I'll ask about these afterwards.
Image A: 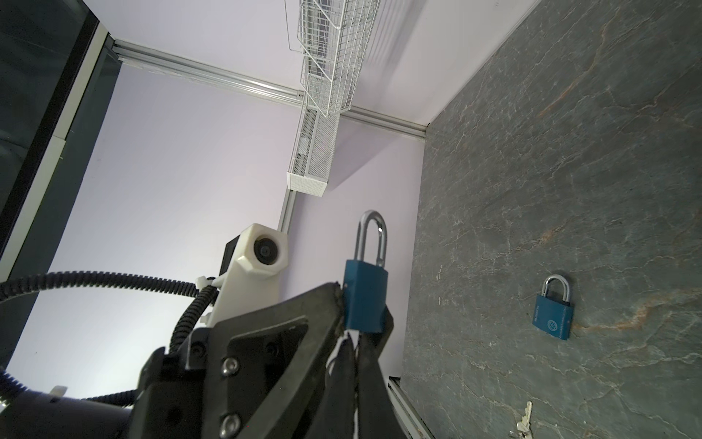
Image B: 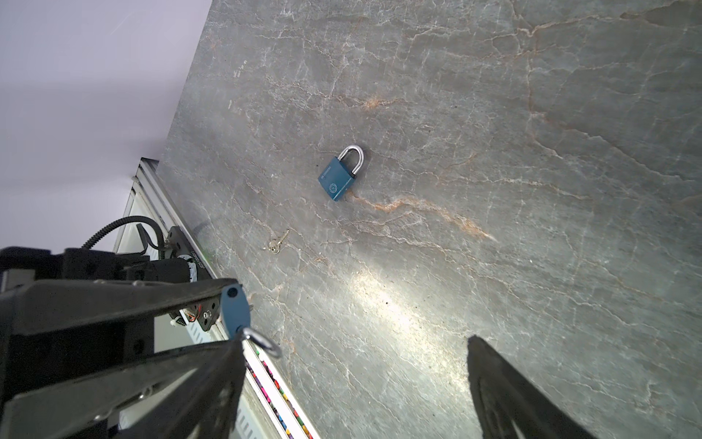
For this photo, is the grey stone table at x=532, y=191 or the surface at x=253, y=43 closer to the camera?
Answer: The nearer one is the grey stone table at x=532, y=191.
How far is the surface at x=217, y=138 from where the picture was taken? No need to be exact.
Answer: Its depth is about 433 mm.
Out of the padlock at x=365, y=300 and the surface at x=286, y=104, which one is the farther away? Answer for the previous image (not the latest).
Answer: It's the surface at x=286, y=104.
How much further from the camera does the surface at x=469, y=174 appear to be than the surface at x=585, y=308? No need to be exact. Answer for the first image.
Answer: Estimated 251 mm.
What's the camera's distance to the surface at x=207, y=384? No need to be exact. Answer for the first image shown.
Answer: 110 mm, roughly.
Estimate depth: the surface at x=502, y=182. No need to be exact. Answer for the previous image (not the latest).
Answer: About 409 mm from the camera.
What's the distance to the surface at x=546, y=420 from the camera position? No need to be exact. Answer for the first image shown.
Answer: Looks like 276 mm.
